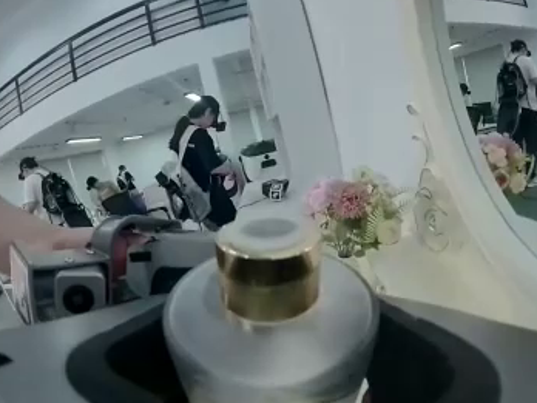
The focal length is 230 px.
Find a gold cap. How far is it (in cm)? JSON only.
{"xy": [266, 257], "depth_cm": 6.8}
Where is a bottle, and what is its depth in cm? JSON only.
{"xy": [272, 325], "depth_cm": 7.3}
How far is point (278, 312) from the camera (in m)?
0.072
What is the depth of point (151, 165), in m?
4.788
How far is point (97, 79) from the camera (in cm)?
281.1
